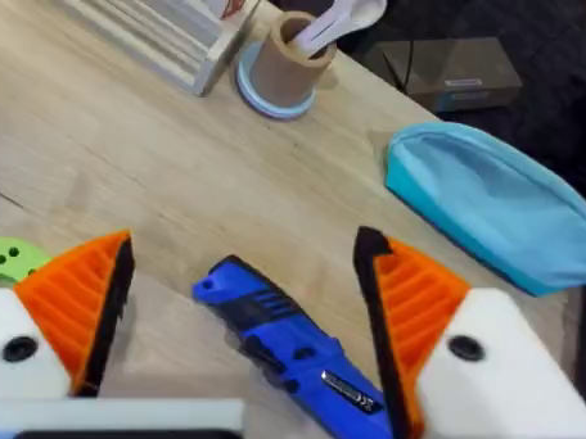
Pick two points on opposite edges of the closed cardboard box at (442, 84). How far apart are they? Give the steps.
Actual size ≈ 27.8 cm
Endpoints: (441, 40), (444, 112)
Size in the image = √((444 − 441)² + (112 − 40)²) = 72 px
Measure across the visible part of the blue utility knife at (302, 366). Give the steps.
Actual size ≈ 4.9 cm
Endpoints: (283, 388), (330, 336)
Size in the image = √((330 − 283)² + (388 − 336)²) = 70 px
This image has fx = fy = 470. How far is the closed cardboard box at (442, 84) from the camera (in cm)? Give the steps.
Depth = focal length × actual size / size in the image = 470 × 27.8 / 72 = 181.5 cm
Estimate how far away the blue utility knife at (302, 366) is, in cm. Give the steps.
Depth = focal length × actual size / size in the image = 470 × 4.9 / 70 = 32.9 cm
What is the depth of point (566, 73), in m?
2.229
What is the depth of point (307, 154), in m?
0.436
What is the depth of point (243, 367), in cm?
35.2
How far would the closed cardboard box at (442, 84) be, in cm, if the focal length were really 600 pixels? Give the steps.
Depth = focal length × actual size / size in the image = 600 × 27.8 / 72 = 231.7 cm
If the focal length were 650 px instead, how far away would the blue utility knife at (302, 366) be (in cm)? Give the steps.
Depth = focal length × actual size / size in the image = 650 × 4.9 / 70 = 45.5 cm
